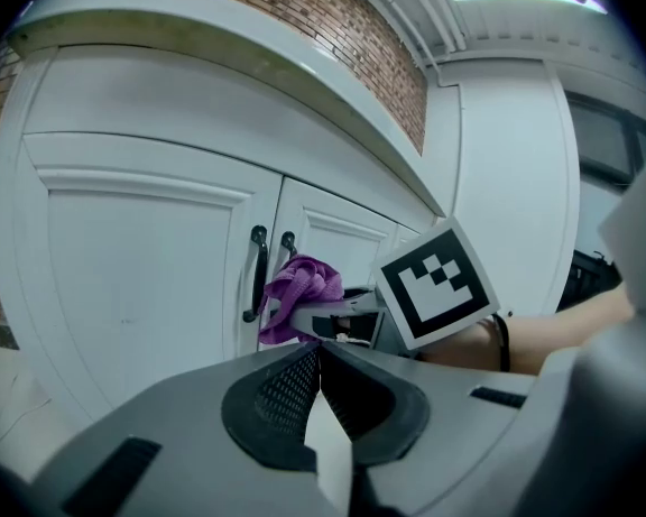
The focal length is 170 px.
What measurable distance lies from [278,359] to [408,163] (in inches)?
13.37

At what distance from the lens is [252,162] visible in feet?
0.50

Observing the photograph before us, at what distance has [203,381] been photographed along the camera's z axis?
5.2cm

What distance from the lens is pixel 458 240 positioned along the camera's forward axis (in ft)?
0.28

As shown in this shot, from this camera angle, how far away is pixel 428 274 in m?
0.09

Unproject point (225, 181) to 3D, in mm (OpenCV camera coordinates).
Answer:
(-93, -75, 141)

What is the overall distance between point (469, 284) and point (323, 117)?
0.770 feet

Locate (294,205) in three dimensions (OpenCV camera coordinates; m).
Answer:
(-0.034, -0.064, 0.197)

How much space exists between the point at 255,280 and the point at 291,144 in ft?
0.52

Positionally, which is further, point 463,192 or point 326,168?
point 463,192

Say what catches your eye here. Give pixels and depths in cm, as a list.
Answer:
- handles (257,273): 17.0 cm

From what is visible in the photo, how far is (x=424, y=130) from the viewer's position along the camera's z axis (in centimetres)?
129.7

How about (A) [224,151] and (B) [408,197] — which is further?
(B) [408,197]

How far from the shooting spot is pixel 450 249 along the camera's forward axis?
0.284 feet

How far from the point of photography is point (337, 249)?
27.2cm

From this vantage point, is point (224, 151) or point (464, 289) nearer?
point (464, 289)

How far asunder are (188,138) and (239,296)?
17.2 cm

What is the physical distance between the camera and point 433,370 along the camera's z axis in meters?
0.06
